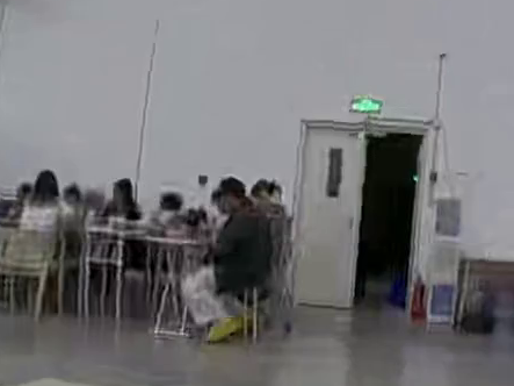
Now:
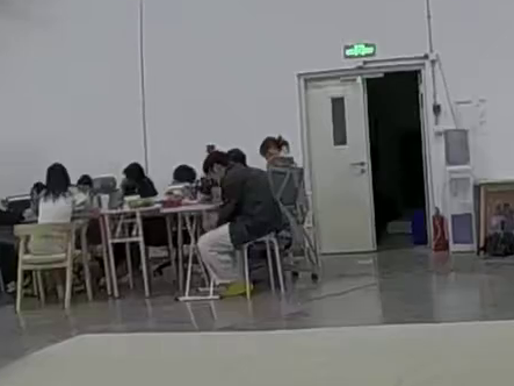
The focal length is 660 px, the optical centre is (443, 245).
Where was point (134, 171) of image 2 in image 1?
[122, 188]
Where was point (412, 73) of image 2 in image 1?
[415, 137]
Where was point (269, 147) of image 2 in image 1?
[262, 190]
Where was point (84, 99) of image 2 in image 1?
[84, 105]
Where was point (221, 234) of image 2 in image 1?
[205, 275]
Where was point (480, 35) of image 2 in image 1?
[488, 109]
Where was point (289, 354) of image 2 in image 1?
out of view
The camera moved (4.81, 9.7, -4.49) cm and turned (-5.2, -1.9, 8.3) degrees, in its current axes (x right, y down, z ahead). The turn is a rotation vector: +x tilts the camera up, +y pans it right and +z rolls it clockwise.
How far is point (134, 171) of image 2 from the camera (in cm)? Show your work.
Match in image 1: (122, 188)
Lens distortion: too large to triangulate
Estimated depth ≈ 643.2 cm
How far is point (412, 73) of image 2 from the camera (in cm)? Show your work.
Match in image 1: (415, 137)
Lens distortion: small
Corrected for the turn = (415, 137) rotated by (5.2, 1.9, -8.3) degrees = (417, 78)
Disparity in x = 417 - 412 = 5 px, too small to triangulate
Estimated depth ≈ 719.0 cm
